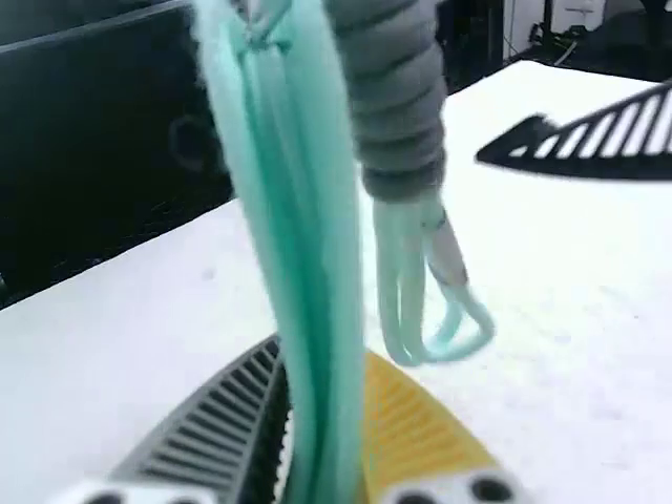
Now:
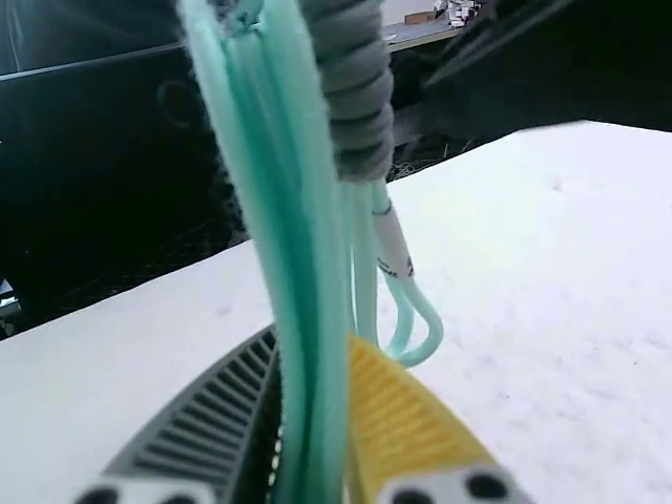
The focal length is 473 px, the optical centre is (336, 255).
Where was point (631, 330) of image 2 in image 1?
[560, 264]
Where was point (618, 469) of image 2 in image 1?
[548, 386]
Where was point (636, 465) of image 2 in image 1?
[562, 381]
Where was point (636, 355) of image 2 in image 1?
[564, 286]
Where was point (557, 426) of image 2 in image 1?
[497, 355]
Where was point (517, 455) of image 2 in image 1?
[465, 382]
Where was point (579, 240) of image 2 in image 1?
[517, 183]
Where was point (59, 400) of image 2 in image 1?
[49, 381]
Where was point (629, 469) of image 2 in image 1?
[556, 385]
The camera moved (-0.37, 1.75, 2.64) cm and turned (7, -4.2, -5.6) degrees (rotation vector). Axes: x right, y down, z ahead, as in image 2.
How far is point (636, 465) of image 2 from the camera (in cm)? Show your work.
In image 1: (562, 381)
Lens distortion: small
Corrected for the turn = (562, 381) rotated by (-7, 4.2, 5.6) degrees = (600, 477)
Shift in x = 600 - 636 = -36 px
Pixels from centre = 600 - 336 = 264 px
Depth = (focal length · move right - pixels from centre · move ahead) / shift = (473 · (-0.37) - 264 · 2.64) / (-36) = (-175.01 - 696.96) / (-36) = -871.97 / (-36) = 24.2 cm
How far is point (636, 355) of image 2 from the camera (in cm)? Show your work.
In image 1: (564, 286)
Lens distortion: small
Corrected for the turn = (564, 286) rotated by (-7, 4.2, 5.6) degrees = (606, 373)
Shift in x = 606 - 636 = -30 px
Pixels from centre = 606 - 336 = 270 px
Depth = (focal length · move right - pixels from centre · move ahead) / shift = (473 · (-0.37) - 270 · 2.64) / (-30) = (-175.01 - 712.8) / (-30) = -887.81 / (-30) = 29.6 cm
